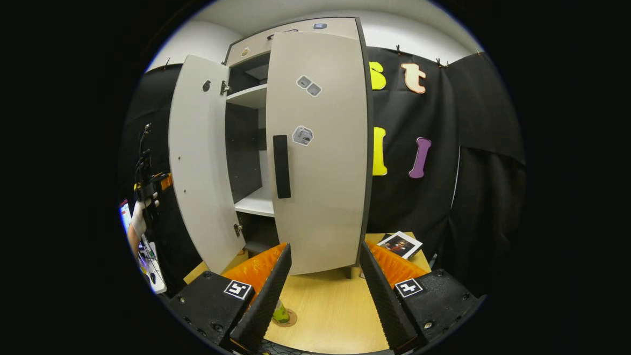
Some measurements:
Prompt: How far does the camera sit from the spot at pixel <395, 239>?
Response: The spot at pixel <395, 239> sits about 60 cm away.

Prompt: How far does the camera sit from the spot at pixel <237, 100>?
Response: The spot at pixel <237, 100> sits about 46 cm away.

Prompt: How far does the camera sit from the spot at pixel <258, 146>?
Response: The spot at pixel <258, 146> sits about 71 cm away.

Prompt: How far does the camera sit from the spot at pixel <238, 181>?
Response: The spot at pixel <238, 181> sits about 59 cm away.

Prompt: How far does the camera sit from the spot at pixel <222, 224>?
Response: The spot at pixel <222, 224> sits about 48 cm away.

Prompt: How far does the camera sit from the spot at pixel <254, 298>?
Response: The spot at pixel <254, 298> sits about 6 cm away.

